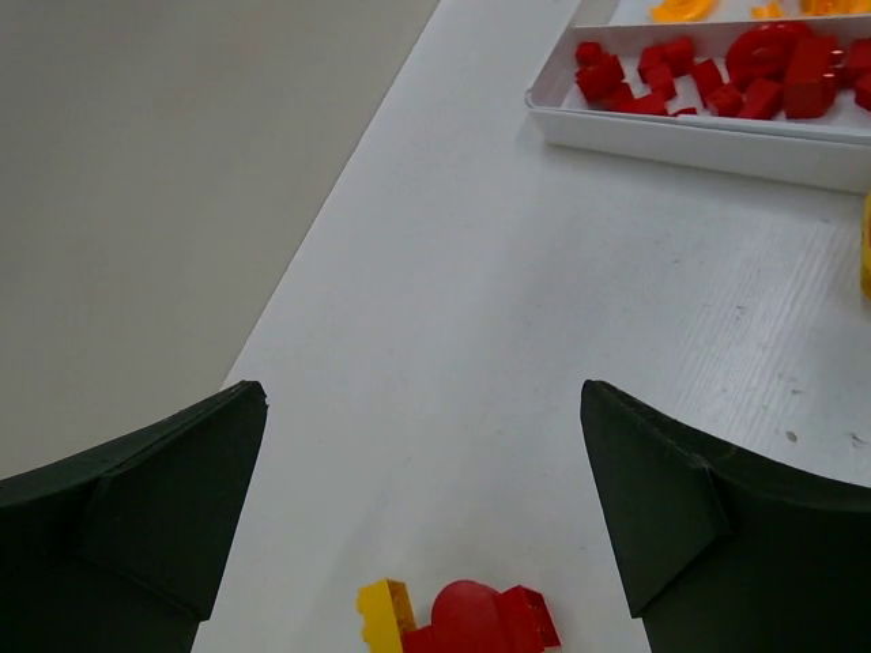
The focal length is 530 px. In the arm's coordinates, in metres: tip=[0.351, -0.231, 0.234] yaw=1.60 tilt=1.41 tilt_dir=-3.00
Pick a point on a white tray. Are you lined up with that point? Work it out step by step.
White tray: pixel (824, 153)
Going straight down, the gripper lands at: (642, 503)
Error right in the image ≈ 0.139 m
Error up in the image ≈ 0.163 m
Image right, in the arm's axes = (cos(yaw), sin(yaw)) = (cos(1.60), sin(1.60)) = (-0.029, 1.000)
Image up, in the arm's axes = (-sin(yaw), cos(yaw)) = (-1.000, -0.029)
Move = error right × image right + error up × image up = 0.139 × (-0.029, 1.000) + 0.163 × (-1.000, -0.029) = (-0.167, 0.134) m
New position = tip + move = (0.351, -0.231) + (-0.167, 0.134) = (0.184, -0.097) m
Distance to move = √((-0.167)² + 0.134²) = 0.214 m
Lined up (within 0.02 m)? 0.214 ≥ 0.02, so no
